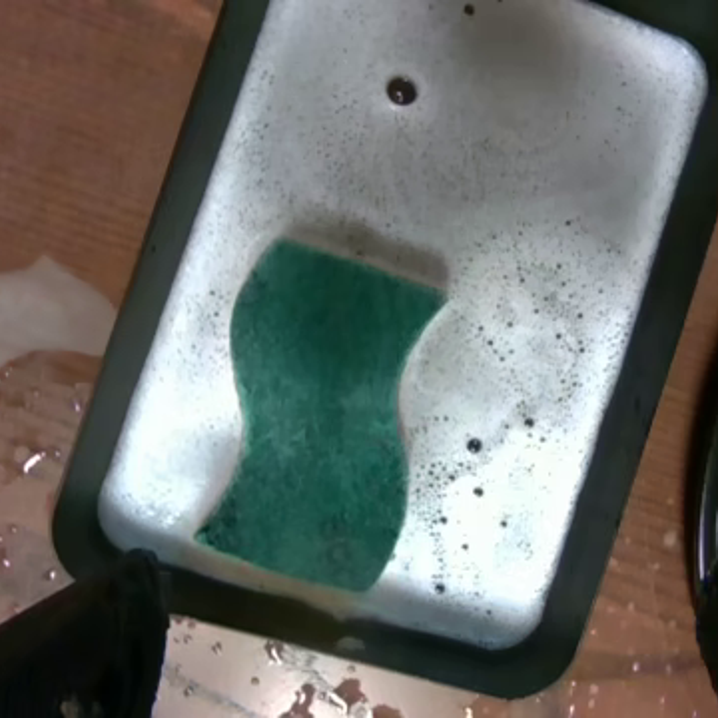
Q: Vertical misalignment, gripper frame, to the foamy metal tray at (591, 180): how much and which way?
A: up 0.023 m
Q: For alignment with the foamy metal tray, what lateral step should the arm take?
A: right 0.063 m
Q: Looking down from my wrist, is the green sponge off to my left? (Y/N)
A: Y
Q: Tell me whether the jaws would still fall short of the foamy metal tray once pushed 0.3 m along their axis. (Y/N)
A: N
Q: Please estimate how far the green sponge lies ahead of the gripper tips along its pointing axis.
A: ~0.141 m
